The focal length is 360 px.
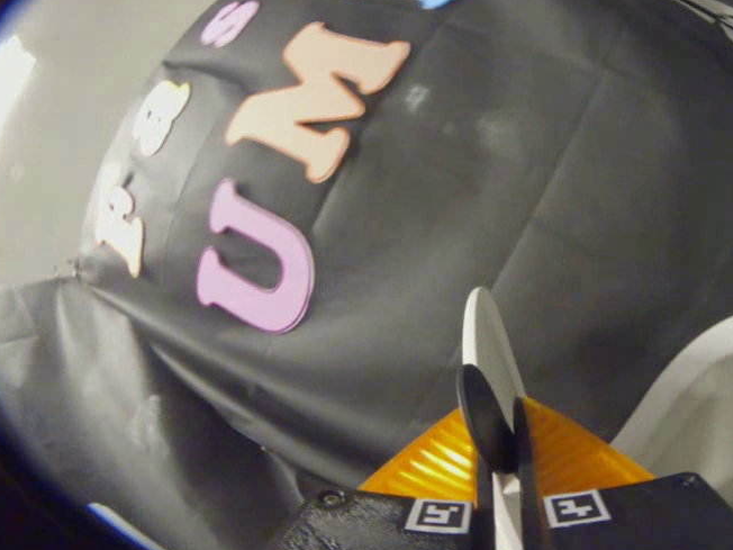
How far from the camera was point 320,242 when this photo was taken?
0.625 meters

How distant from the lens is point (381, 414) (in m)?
0.600

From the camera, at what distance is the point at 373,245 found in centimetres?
58.7

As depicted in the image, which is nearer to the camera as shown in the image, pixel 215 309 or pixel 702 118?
pixel 702 118

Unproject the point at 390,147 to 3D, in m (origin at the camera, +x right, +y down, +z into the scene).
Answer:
(0.030, -0.241, 0.575)

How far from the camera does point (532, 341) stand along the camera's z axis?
49.5cm

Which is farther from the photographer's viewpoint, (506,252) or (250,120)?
(250,120)

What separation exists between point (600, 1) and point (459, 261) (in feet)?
2.372

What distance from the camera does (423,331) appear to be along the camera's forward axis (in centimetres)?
55.8

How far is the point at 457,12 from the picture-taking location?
53.5 centimetres

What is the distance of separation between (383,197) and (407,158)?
84 millimetres

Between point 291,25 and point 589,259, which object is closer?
point 589,259

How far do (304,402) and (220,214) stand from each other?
0.448 meters

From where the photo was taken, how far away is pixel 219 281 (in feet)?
2.412

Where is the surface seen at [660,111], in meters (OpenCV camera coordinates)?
(0.479, -0.325, 0.404)

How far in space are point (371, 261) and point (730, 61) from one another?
95.4 cm

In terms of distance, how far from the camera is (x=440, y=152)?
0.545m

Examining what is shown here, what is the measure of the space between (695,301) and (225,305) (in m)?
0.880

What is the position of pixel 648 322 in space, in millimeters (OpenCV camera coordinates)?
(416, 98, 427)

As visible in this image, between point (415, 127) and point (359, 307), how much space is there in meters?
0.354

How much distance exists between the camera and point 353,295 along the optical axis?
0.604 m
